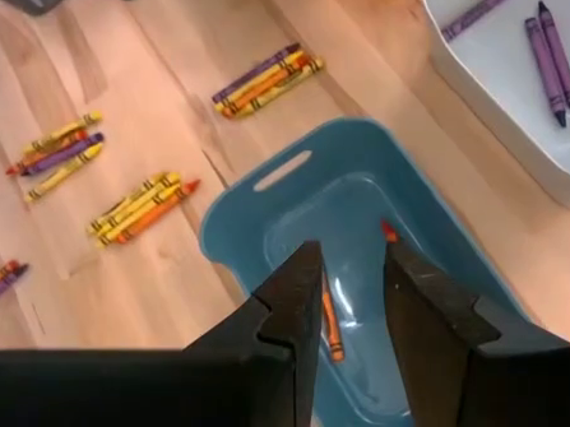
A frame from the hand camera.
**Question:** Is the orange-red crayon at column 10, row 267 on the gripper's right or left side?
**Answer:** Left.

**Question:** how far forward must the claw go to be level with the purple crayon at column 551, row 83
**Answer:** Roughly 22.7 centimetres.

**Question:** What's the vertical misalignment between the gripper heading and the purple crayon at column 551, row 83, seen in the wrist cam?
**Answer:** Up 2.5 centimetres.

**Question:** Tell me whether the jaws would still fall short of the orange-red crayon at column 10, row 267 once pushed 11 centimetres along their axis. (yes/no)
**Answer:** Yes.

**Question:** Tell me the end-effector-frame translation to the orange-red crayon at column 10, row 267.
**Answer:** Left 30.0 centimetres, then down 14.1 centimetres, then forward 23.7 centimetres.

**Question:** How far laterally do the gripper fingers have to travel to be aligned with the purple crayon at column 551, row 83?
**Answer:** Right 16.4 centimetres.

